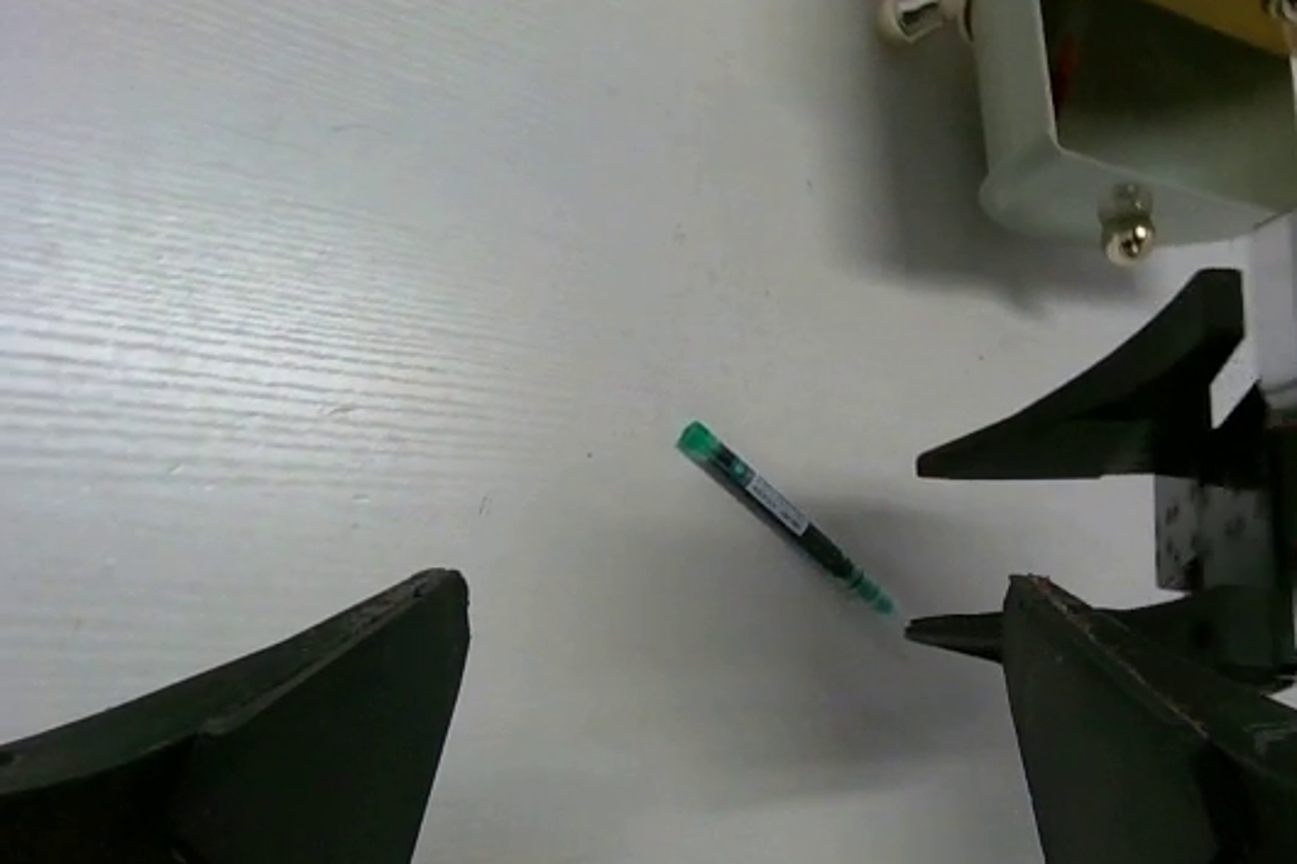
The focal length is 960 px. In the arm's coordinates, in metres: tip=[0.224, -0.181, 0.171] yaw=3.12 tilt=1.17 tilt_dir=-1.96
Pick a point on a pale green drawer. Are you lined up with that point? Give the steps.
Pale green drawer: at (1139, 99)
Where the gripper would land if lowered straight down: (385, 610)
Offset right in the picture ≈ 0.334 m
Offset up in the picture ≈ 0.256 m
Picture right, in the arm's axes = (cos(yaw), sin(yaw)) = (cos(3.12), sin(3.12)) = (-1.000, 0.022)
Picture up, in the arm's axes = (-sin(yaw), cos(yaw)) = (-0.022, -1.000)
Move = offset right × picture right + offset up × picture up = 0.334 × (-1.000, 0.022) + 0.256 × (-0.022, -1.000) = (-0.340, -0.249) m
New position = tip + move = (0.224, -0.181) + (-0.340, -0.249) = (-0.116, -0.430) m
Length of the move = √((-0.340)² + (-0.249)²) = 0.421 m
Lined up (within 0.02 m)? 0.421 ≥ 0.02, so no
